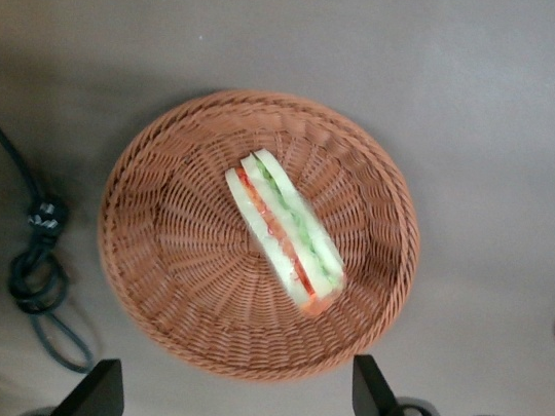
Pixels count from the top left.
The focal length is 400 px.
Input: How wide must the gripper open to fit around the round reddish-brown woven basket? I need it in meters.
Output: 0.288
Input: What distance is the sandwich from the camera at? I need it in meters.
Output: 0.309
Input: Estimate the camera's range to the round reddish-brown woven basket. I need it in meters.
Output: 0.403
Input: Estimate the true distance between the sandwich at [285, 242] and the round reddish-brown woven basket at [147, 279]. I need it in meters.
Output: 0.175
